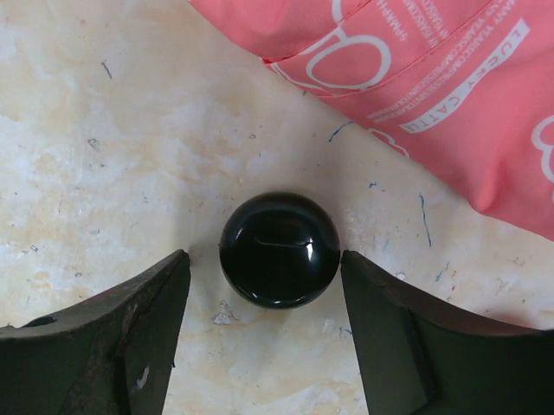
- Need depth of the spot at (377, 173) from the camera.
- About 14.9 centimetres.
- Work out how far the spot at (298, 169) is from the camera's viewpoint.
- About 14.8 centimetres.
- How far off is the spot at (377, 173) from the spot at (343, 167)?
- About 1.6 centimetres.
- what depth is the spot at (61, 392) at
- About 5.9 centimetres.
